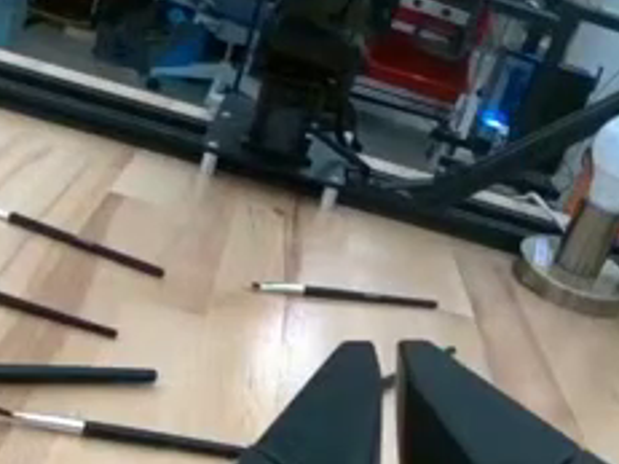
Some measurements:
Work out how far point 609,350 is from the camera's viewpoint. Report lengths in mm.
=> 645mm
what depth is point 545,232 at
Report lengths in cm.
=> 80.6cm
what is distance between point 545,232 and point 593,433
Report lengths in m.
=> 0.316m
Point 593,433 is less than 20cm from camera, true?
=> no
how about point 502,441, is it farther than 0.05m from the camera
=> yes
